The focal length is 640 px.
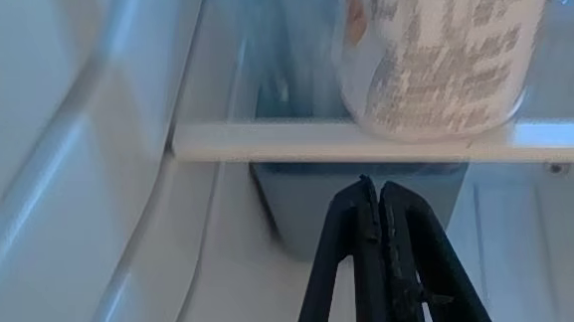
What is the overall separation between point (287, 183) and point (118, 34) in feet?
0.43

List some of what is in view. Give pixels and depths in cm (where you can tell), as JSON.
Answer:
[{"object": "wire shelf", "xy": [560, 140]}, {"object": "cup", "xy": [441, 28], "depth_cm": 13.8}]

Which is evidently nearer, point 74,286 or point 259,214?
point 74,286

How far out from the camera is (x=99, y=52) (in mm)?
141

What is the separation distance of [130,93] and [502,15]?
0.275ft

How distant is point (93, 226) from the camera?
0.459ft

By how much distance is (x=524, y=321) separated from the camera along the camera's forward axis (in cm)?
28.2

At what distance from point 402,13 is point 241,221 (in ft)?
0.43

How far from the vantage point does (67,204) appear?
131mm

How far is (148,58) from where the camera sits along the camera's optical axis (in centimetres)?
16.3

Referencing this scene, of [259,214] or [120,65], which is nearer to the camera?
[120,65]

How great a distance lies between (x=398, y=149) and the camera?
0.17 meters

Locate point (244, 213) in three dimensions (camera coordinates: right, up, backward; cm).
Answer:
(-1.6, -2.1, -25.2)

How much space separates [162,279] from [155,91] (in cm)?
5.0

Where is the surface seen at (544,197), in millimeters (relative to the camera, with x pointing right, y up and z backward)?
(130, -18, -321)

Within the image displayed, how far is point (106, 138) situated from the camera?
14.4cm

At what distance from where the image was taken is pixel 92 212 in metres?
0.14
